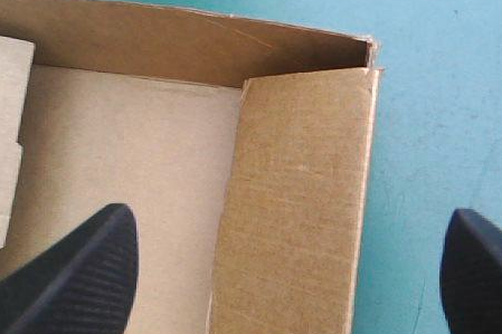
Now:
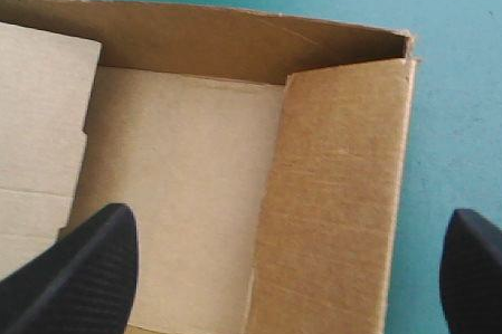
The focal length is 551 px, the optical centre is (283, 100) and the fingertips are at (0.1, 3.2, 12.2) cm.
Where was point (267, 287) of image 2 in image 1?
[226, 312]
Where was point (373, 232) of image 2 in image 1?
[336, 258]
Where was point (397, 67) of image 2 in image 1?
[359, 77]
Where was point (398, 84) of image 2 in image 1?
[361, 96]
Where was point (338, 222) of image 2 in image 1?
[299, 245]
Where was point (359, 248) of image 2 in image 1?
[322, 274]
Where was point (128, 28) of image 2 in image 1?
[63, 26]
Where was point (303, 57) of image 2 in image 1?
[259, 60]
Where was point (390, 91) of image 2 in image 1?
[352, 103]
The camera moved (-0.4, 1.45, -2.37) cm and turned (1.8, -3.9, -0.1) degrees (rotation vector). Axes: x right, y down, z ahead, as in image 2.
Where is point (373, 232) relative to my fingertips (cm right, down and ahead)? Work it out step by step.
Same point in image 1: (336, 258)
Lens distortion: small
Without the rotation = (336, 258) rotated by (-1.8, 3.9, 0.1) degrees = (375, 279)
Parallax in y = 279 - 232 = 47 px
Pixels from centre = 279 - 100 = 179 px
Depth = (focal length × move down - pixels from centre × move ahead) / parallax = (551 × 1.45 - 179 × (-2.37)) / 47 = (798.95 - (-424.23)) / 47 = 1223.18 / 47 = 26.0 cm
Right of the camera = (x - centre x) × depth / focal length = (373 - 283) × 26.0 / 551 = 4.2 cm
Down from the camera = (y - centre y) × depth / focal length = (232 - 100) × 26.0 / 551 = 6.2 cm
Offset = (right, down, depth) - fingertips = (4.2, 6.2, 26.0) - (0.1, 3.2, 12.2) = (4.1, 3.0, 13.8) cm
Between the fingers? no
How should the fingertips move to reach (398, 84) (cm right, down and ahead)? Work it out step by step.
Same point in image 1: (361, 96)
Lens distortion: small
Without the rotation = (361, 96) rotated by (-1.8, 3.9, 0.1) degrees = (400, 114)
Parallax in y = 114 - 84 = 30 px
Pixels from centre = 114 - 100 = 14 px
Depth = (focal length × move down - pixels from centre × move ahead) / parallax = (551 × 1.45 - 14 × (-2.37)) / 30 = (798.95 - (-33.18)) / 30 = 832.13 / 30 = 27.7 cm
Right of the camera = (x - centre x) × depth / focal length = (398 - 283) × 27.7 / 551 = 5.8 cm
Down from the camera = (y - centre y) × depth / focal length = (84 - 100) × 27.7 / 551 = -0.8 cm
Offset = (right, down, depth) - fingertips = (5.8, -0.8, 27.7) - (0.1, 3.2, 12.2) = (5.7, -4.0, 15.5) cm
Between the fingers? no
